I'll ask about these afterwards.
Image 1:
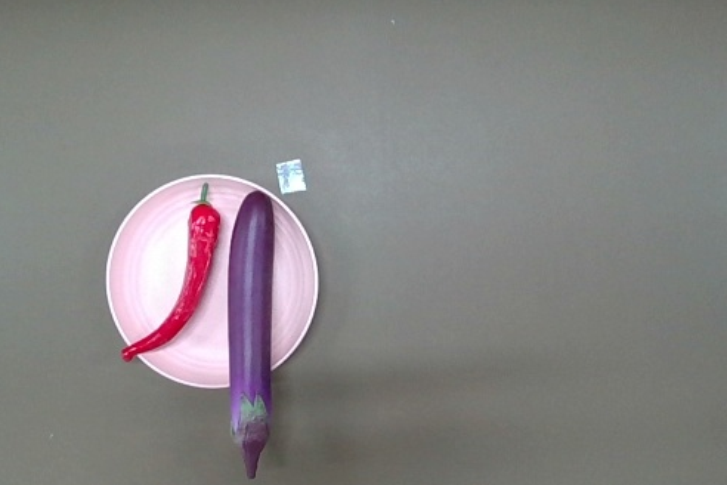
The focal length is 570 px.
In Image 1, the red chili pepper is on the left.
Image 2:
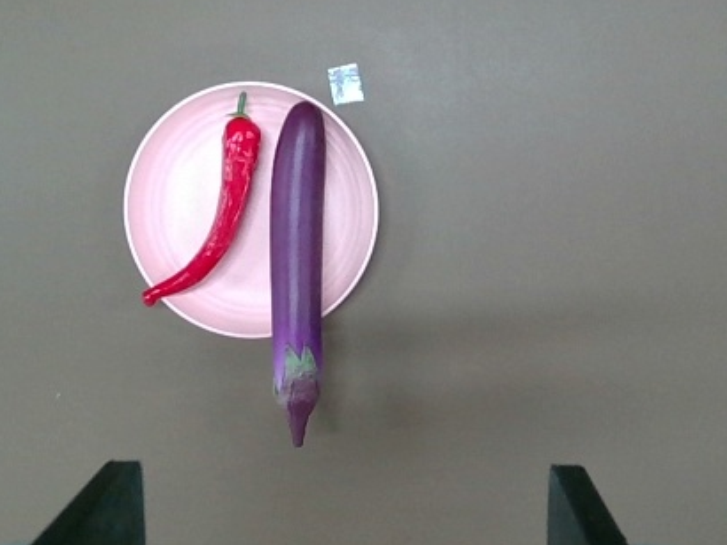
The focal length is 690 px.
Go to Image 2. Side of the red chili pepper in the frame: left.
